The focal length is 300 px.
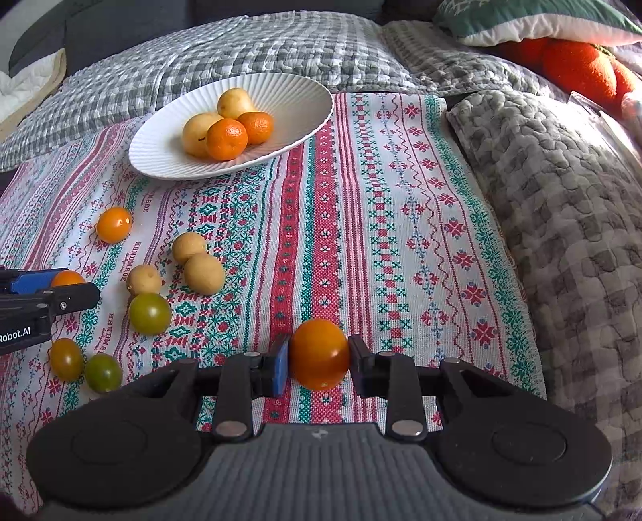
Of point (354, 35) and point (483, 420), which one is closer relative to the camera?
point (483, 420)

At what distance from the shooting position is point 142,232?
0.23 m

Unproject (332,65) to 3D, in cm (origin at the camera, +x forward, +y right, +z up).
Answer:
(30.8, 1.8, 25.9)

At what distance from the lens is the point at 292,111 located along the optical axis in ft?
0.91

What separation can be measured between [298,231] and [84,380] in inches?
7.66

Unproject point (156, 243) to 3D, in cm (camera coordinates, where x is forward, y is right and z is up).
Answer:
(22.1, -13.4, 2.4)

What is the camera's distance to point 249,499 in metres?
0.04

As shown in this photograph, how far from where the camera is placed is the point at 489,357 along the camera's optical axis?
15.4 centimetres

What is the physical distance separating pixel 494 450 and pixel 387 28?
2.707ft

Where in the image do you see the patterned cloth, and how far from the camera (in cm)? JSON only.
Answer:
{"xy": [401, 224], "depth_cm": 21.2}

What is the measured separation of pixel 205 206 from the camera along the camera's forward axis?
0.23m

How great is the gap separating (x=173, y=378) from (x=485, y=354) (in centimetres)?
16.4

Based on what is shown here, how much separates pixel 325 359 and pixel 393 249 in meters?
0.11

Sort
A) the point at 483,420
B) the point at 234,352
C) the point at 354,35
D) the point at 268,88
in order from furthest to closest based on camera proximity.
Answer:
the point at 354,35 > the point at 268,88 > the point at 234,352 > the point at 483,420

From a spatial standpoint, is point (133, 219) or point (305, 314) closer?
point (305, 314)

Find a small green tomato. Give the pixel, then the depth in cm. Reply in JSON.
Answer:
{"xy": [103, 372], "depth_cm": 14.3}

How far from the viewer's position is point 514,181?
8.37 inches

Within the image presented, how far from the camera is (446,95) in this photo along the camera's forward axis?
0.917 ft

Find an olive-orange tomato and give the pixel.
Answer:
(66, 358)

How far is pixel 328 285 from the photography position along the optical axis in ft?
0.61
